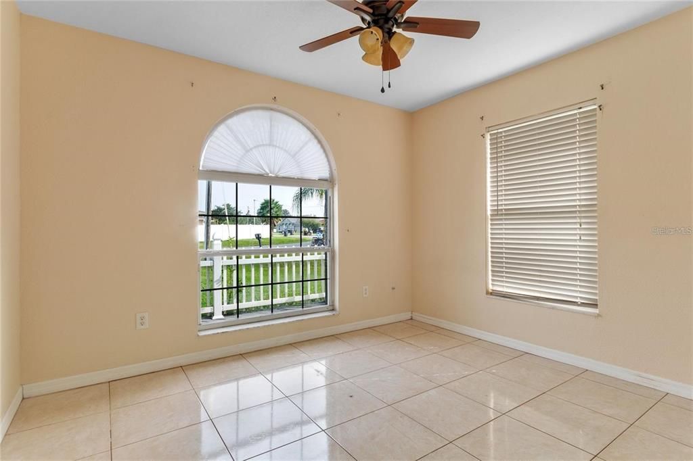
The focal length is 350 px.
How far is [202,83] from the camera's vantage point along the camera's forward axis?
3.01m

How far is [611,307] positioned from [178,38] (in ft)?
12.7

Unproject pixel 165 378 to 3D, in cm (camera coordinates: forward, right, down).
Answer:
(265, -136, 112)

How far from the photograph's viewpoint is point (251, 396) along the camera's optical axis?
2375mm

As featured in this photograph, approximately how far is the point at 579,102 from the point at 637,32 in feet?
1.79

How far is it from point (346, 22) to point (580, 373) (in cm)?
316

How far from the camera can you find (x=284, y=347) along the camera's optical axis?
3.37 metres

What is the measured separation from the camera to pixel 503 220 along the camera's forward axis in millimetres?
3457

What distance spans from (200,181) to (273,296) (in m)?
1.31

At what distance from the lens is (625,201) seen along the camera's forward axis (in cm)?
261

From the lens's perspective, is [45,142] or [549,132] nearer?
[45,142]

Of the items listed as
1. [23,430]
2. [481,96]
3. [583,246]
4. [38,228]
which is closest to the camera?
[23,430]

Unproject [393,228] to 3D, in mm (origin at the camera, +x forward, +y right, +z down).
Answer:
(4289, 573, -21)

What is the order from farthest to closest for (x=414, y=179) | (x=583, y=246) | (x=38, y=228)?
1. (x=414, y=179)
2. (x=583, y=246)
3. (x=38, y=228)

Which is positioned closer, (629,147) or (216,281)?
(629,147)

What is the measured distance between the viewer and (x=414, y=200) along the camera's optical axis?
444 centimetres

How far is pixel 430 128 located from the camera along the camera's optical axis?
4.20m

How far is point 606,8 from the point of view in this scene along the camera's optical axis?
230 cm

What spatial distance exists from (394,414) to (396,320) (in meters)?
2.16

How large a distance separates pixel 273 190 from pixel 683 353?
11.3 feet

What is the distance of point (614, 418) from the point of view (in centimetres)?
210

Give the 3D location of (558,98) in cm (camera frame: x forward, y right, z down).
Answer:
(298, 180, -112)

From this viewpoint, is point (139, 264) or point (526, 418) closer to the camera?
point (526, 418)
